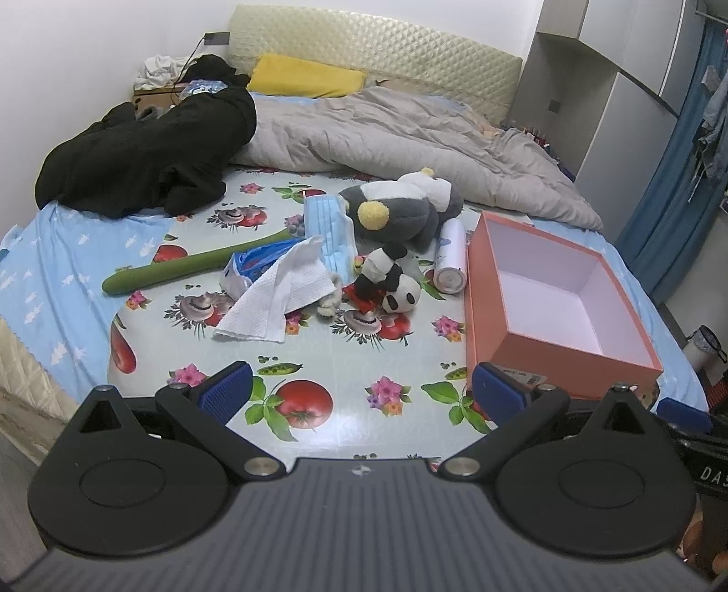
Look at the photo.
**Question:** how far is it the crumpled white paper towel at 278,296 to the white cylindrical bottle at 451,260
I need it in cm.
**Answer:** Close to 31.7 centimetres.

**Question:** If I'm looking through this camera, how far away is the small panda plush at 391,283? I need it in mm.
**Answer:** Its depth is about 533 millimetres.

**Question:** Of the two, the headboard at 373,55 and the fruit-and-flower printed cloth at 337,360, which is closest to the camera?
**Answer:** The fruit-and-flower printed cloth.

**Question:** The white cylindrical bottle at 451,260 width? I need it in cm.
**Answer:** 5.9 centimetres wide.

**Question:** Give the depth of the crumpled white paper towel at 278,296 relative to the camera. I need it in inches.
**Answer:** Its depth is about 19.3 inches.

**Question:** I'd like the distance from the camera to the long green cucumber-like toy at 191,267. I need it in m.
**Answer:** It's 0.520 metres away.

